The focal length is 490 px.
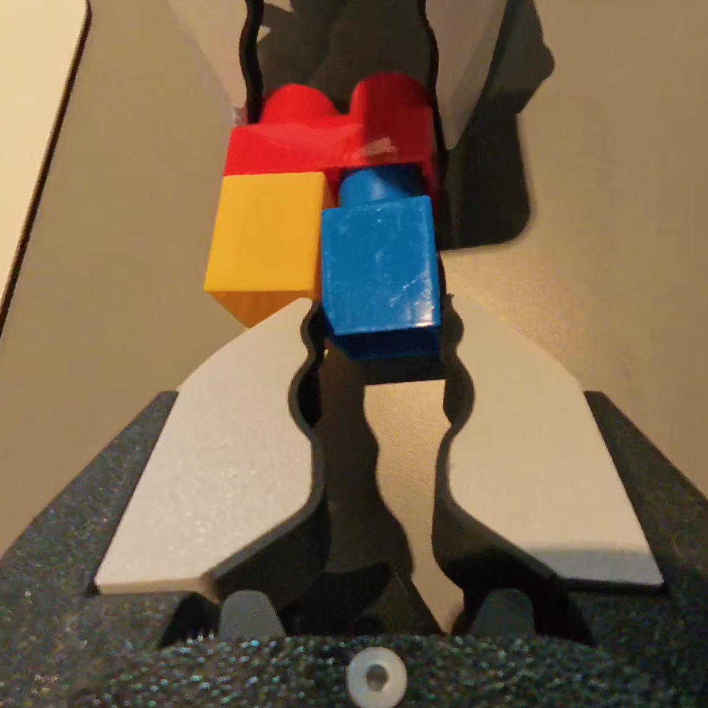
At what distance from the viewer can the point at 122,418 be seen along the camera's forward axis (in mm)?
176

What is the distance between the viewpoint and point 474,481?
2.92 inches

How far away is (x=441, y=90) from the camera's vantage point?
0.149m

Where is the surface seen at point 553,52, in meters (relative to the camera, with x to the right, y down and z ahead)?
(0.072, -0.108, 0.171)

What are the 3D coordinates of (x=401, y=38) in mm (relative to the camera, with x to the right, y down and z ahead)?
(19, -122, 188)

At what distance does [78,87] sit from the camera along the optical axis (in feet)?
0.727

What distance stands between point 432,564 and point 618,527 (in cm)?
8.4

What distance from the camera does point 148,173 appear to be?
0.658 feet

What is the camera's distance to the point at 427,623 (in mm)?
137

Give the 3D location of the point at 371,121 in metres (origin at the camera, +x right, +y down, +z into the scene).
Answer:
(0.006, -0.069, 0.145)

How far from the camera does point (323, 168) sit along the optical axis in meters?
0.143

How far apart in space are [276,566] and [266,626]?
0.012 metres

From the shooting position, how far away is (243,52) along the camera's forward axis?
146mm

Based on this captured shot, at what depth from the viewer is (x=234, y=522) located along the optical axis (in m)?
0.070
